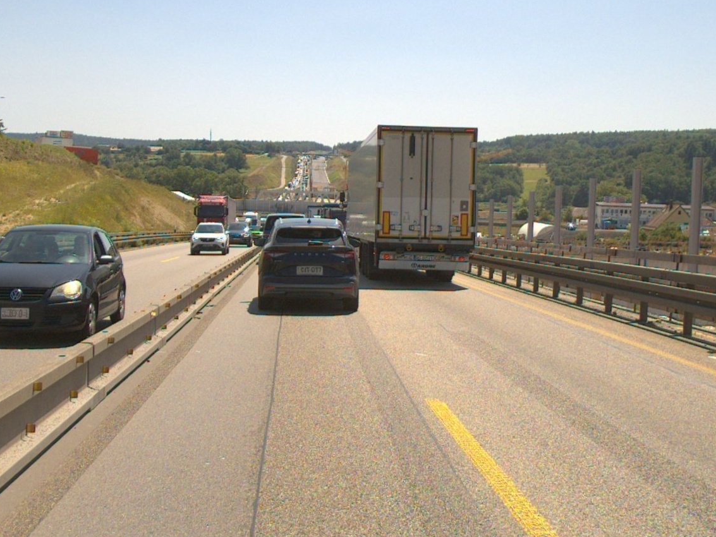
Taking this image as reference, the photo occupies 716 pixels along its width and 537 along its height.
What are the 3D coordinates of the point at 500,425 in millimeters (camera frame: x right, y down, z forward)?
(1114, 1176, 8118)

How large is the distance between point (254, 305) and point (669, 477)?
13.1m

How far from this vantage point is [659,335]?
49.6 feet

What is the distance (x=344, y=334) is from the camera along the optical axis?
14.4 m

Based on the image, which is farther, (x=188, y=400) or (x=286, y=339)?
(x=286, y=339)

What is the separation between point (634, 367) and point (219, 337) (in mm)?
5520

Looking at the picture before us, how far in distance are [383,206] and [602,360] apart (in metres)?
14.2

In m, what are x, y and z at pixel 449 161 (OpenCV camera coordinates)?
(2.34, -2.60, 26.09)

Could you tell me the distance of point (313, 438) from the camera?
7.46m

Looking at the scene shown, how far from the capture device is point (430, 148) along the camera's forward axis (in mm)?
26074

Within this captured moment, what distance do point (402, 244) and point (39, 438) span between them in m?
19.7

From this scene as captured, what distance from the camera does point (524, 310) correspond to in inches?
750

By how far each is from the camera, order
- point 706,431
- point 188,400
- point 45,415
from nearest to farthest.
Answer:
point 45,415 < point 706,431 < point 188,400

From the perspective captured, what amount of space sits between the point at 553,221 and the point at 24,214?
133ft

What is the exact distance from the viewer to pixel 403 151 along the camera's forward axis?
2596cm

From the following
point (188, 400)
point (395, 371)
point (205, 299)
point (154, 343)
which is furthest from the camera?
point (205, 299)

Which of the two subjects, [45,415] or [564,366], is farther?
[564,366]

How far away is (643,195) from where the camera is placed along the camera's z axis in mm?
33266

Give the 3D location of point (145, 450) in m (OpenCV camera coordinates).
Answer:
(-1.44, 1.18, 6.92)

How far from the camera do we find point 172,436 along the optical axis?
736cm

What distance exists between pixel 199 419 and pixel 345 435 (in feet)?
4.03

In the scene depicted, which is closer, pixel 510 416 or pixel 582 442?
pixel 582 442

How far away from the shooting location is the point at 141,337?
11.3 meters
